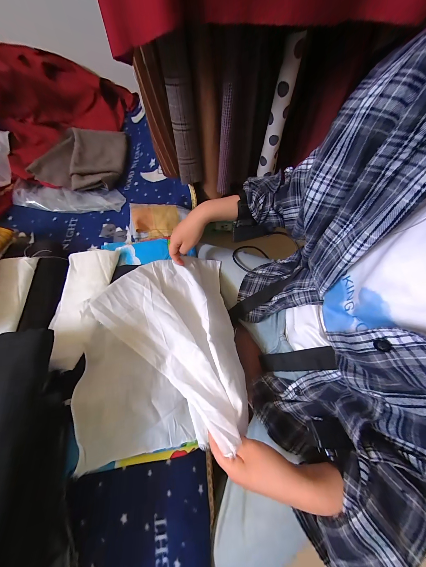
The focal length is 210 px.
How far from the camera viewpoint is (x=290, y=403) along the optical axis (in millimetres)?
337

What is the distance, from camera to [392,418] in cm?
20.0

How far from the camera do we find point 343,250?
225 millimetres

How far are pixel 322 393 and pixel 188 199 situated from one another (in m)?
0.599

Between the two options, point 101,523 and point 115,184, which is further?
point 115,184

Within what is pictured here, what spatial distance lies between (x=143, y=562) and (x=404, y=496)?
1.281 feet

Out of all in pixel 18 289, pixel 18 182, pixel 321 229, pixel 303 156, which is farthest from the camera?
pixel 18 182

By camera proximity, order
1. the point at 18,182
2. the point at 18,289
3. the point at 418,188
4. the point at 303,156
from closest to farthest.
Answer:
the point at 418,188, the point at 18,289, the point at 303,156, the point at 18,182

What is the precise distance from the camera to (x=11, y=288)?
1.480 ft

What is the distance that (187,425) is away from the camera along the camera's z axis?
0.372 metres

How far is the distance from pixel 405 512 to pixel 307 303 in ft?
0.766

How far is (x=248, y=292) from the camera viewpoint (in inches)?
18.59

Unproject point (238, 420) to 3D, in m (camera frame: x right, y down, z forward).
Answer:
(0.038, 0.203, 0.306)

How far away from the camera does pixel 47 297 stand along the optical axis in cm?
52.9

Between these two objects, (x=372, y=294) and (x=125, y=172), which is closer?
(x=372, y=294)

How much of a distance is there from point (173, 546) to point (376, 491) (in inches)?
13.23

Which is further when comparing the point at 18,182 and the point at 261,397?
the point at 18,182

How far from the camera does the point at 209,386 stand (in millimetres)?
350

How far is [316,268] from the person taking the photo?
0.914 feet

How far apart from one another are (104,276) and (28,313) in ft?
0.695

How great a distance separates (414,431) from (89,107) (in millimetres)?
1203

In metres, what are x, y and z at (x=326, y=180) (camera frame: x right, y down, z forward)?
(0.125, -0.113, 0.225)

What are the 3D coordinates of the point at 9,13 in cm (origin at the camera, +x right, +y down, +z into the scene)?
(-57.8, -76.8, 58.3)
